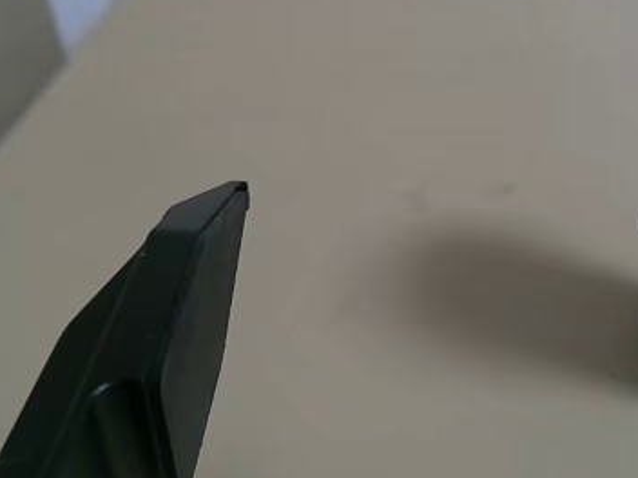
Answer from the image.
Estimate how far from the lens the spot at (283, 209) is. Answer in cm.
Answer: Estimated at 36.8 centimetres.
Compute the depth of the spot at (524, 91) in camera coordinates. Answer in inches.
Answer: Looks like 17.6 inches.
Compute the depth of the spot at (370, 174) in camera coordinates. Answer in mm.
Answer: About 387 millimetres from the camera.
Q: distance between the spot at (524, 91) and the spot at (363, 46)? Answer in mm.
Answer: Somewhere around 130 millimetres.
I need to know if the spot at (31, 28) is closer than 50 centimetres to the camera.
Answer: no
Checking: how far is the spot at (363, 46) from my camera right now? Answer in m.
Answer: The spot at (363, 46) sits about 0.516 metres away.
